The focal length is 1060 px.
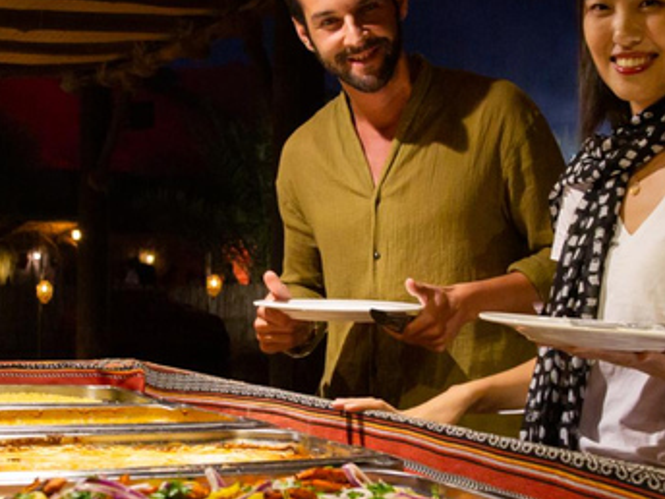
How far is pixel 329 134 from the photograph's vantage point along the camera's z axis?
2957 mm

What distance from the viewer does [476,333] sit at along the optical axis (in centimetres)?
278

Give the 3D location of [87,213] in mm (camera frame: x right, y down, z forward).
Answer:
(-2593, -379, 11103)

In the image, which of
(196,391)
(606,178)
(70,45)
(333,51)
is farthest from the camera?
(70,45)

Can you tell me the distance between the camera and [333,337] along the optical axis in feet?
9.66

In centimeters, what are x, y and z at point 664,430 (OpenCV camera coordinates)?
(58, 32, 189)

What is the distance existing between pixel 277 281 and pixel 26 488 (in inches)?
36.5

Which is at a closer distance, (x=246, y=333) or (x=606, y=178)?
(x=606, y=178)

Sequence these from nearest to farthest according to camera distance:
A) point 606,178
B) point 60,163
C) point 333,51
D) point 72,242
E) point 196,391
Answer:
point 606,178
point 333,51
point 196,391
point 72,242
point 60,163

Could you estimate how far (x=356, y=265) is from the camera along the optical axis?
2877mm

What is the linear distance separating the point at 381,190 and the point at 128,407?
965 millimetres

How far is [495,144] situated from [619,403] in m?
0.94

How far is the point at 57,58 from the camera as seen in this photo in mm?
9243

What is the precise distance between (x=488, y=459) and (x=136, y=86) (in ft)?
27.9

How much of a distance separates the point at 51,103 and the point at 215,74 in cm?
870

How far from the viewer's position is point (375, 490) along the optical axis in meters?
1.74

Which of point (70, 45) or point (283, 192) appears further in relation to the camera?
point (70, 45)

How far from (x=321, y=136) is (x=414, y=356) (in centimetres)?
66

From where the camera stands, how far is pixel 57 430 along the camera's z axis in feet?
8.03

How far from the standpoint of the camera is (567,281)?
2.13m

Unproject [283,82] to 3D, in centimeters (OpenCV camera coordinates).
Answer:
(-30, -102, 644)

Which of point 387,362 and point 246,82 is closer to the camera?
point 387,362

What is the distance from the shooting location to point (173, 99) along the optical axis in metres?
27.6
